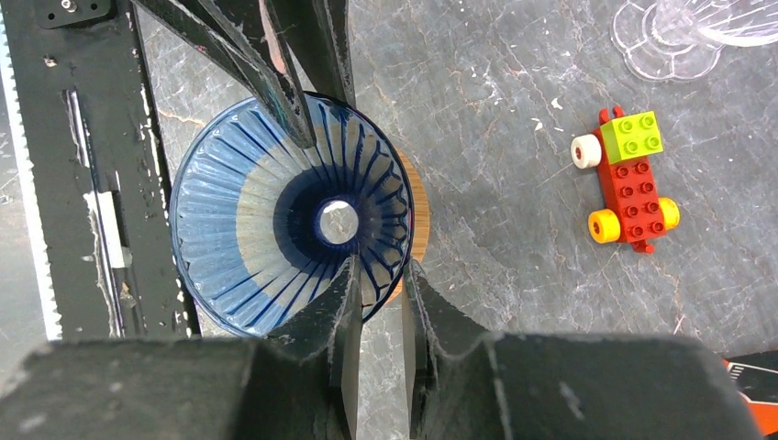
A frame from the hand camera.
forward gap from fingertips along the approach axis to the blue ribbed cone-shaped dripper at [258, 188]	45 millimeters
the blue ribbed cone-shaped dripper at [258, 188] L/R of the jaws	left
